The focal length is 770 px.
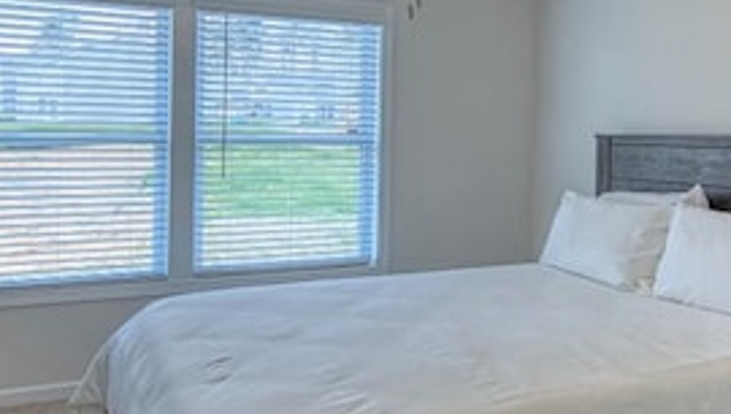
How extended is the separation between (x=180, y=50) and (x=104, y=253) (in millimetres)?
1093

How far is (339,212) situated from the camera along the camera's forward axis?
177 inches

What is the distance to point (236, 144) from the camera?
4.20 metres

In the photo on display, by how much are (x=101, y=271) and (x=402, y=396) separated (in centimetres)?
246

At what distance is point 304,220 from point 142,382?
6.67 ft

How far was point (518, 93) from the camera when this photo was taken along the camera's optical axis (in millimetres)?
4809

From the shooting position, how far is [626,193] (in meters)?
3.84

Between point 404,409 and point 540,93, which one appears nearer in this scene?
point 404,409

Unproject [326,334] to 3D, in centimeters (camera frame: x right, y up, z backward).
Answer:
(-12, -41, -257)

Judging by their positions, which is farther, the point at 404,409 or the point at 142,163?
the point at 142,163

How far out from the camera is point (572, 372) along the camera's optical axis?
2160 millimetres

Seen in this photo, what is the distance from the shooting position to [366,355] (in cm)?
234

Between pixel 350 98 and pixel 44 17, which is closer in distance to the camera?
pixel 44 17

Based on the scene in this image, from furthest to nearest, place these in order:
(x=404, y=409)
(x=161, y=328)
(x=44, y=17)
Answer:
1. (x=44, y=17)
2. (x=161, y=328)
3. (x=404, y=409)

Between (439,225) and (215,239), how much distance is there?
135 cm

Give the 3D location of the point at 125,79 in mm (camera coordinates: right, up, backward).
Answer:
(-1194, 650, -3934)

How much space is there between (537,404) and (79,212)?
274 centimetres

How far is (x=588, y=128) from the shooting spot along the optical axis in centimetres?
438

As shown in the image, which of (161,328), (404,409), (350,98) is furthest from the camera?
(350,98)

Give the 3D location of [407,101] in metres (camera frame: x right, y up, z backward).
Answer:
(0.26, 0.63, -4.52)

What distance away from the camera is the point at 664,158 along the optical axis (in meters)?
3.70

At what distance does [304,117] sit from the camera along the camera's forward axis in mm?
4346

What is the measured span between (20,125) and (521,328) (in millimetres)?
2588
